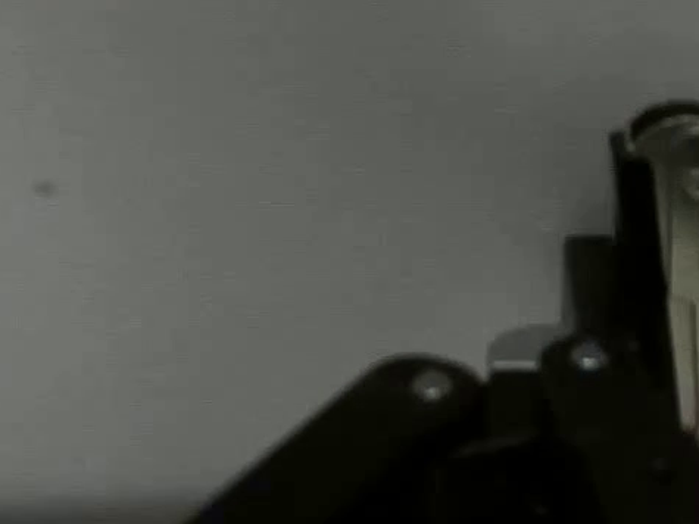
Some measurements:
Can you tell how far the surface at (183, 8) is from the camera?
14.0 cm.
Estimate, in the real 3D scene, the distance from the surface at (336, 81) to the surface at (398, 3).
1.5 cm.
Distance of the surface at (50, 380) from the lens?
19.8 cm.
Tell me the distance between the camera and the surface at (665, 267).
14.5 cm.
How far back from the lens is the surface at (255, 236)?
16.9 cm.
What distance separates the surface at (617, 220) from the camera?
14.6 cm.
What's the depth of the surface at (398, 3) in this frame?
13.7 cm.
